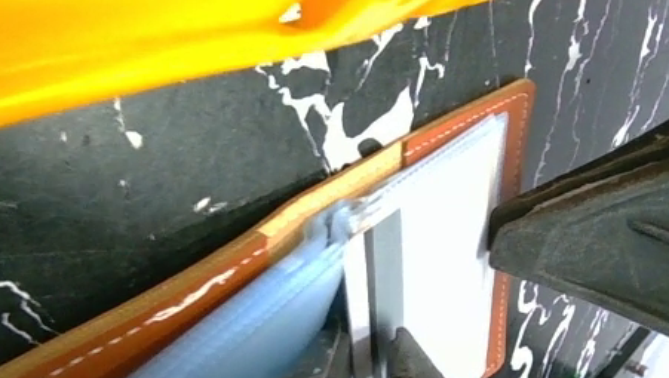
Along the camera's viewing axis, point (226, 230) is 11 cm out.
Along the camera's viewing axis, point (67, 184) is 9 cm out.
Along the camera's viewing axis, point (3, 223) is 8 cm out.
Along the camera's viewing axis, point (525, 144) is 19 cm out.
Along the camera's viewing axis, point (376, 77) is 13 cm out.
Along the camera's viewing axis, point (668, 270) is 16 cm out.
